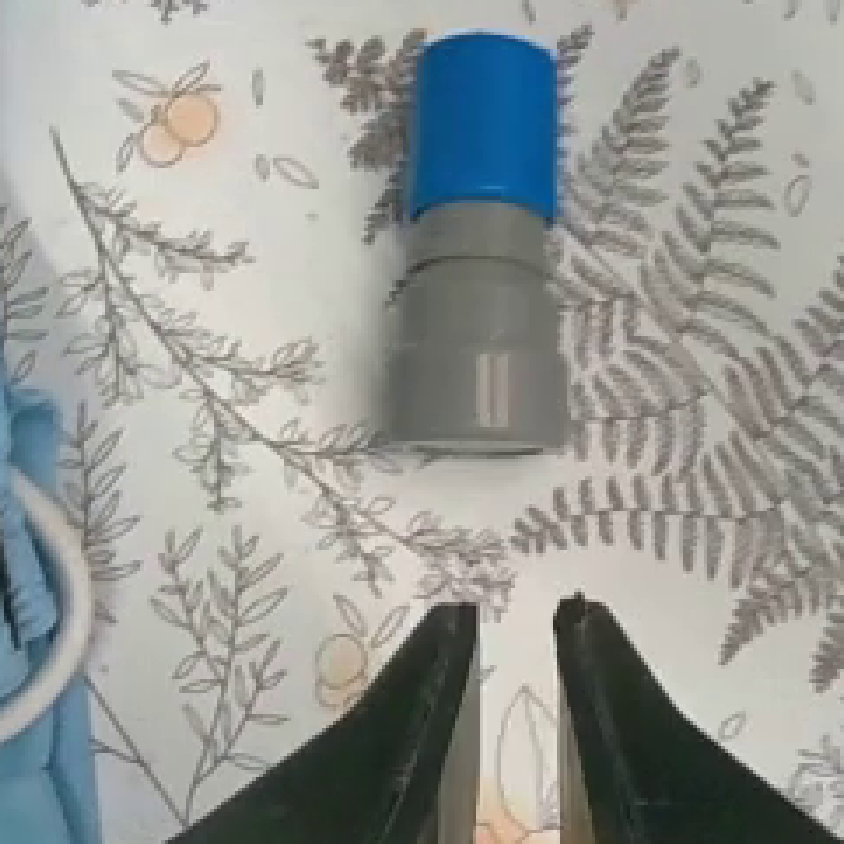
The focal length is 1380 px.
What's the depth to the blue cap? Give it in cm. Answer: The blue cap is at a depth of 23.8 cm.
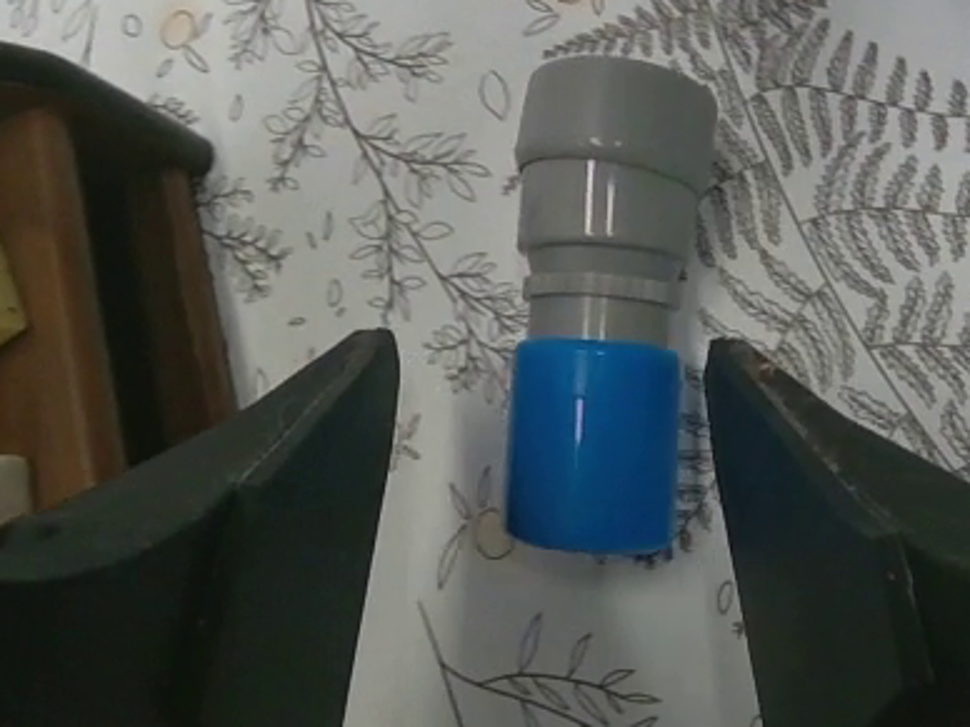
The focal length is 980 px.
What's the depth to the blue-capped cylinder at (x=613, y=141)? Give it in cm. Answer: The blue-capped cylinder at (x=613, y=141) is at a depth of 14.7 cm.
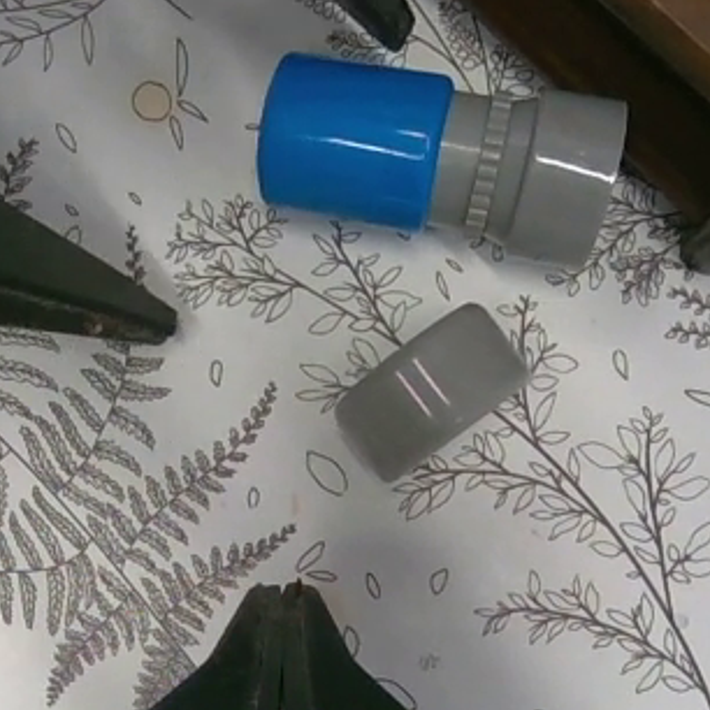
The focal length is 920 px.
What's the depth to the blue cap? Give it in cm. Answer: The blue cap is at a depth of 15.3 cm.
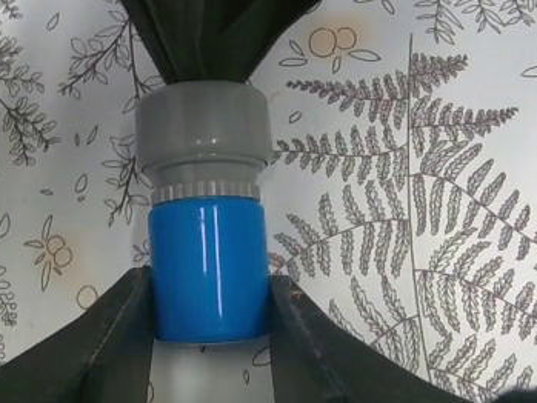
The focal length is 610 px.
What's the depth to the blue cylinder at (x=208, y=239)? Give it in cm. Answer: The blue cylinder at (x=208, y=239) is at a depth of 13.1 cm.
